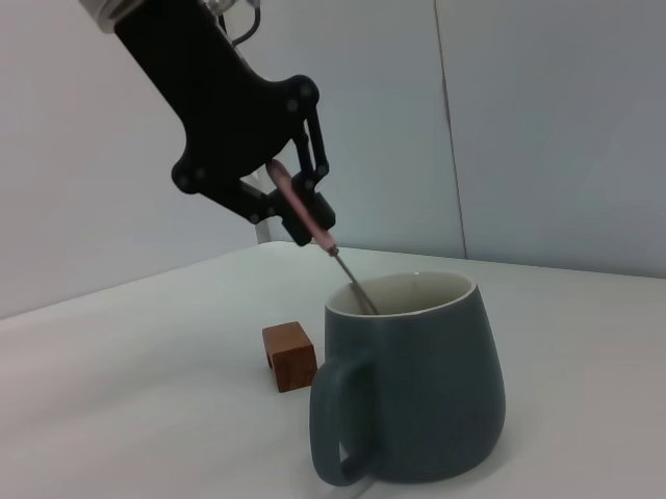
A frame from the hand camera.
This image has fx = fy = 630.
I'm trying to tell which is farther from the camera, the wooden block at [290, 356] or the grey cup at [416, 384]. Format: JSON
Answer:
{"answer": "wooden block"}
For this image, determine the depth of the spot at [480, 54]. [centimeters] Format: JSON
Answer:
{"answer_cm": 64.0}
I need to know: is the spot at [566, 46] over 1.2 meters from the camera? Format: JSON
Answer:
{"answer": false}
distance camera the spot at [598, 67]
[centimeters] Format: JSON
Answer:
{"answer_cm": 55.2}
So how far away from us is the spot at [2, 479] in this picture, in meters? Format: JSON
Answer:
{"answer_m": 0.379}
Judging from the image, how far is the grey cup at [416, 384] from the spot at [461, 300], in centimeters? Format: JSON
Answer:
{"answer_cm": 4.3}
